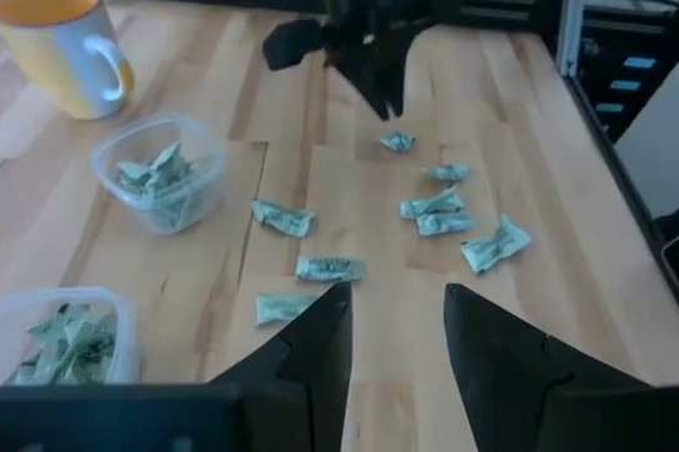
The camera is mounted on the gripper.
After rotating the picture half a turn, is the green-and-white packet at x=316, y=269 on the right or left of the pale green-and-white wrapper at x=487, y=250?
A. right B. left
A.
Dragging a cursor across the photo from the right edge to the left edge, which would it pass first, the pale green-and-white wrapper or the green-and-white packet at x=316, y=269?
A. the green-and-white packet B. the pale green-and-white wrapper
B.
